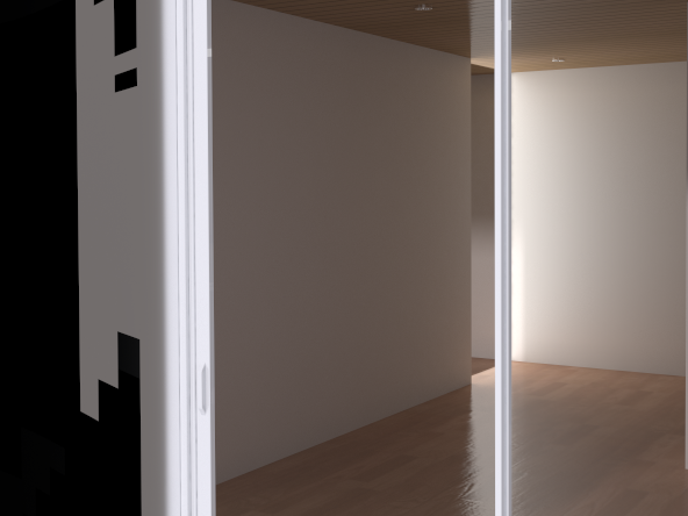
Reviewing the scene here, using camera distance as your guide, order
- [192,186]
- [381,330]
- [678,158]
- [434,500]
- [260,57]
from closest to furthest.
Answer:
1. [192,186]
2. [434,500]
3. [260,57]
4. [381,330]
5. [678,158]

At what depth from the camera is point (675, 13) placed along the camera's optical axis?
625 centimetres

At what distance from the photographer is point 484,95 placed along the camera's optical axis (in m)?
9.71

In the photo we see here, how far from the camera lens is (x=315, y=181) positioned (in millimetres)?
6531

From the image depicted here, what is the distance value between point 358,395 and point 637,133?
146 inches

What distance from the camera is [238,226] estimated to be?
19.3ft

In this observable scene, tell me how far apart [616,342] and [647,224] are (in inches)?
42.7

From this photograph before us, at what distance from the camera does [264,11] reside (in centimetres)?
600

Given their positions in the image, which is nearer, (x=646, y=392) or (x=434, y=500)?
(x=434, y=500)

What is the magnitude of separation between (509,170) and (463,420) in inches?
183

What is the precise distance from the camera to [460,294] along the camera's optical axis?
8.42 m

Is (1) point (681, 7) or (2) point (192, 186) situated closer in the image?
(2) point (192, 186)

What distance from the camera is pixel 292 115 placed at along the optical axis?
6.28 m

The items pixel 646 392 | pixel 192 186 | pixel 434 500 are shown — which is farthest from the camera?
pixel 646 392

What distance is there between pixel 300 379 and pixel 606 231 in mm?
3898

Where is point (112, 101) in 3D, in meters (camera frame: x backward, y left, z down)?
(-3.58, 0.81, -0.55)

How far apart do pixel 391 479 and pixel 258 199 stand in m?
1.77

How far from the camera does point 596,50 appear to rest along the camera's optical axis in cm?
799

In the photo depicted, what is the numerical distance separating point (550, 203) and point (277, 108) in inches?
159

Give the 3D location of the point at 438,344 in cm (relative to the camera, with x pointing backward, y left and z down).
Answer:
(-809, -74, 67)

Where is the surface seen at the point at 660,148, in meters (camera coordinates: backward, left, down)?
(-8.88, -2.74, -0.95)

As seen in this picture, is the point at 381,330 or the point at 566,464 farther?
the point at 381,330

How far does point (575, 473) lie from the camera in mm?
5965
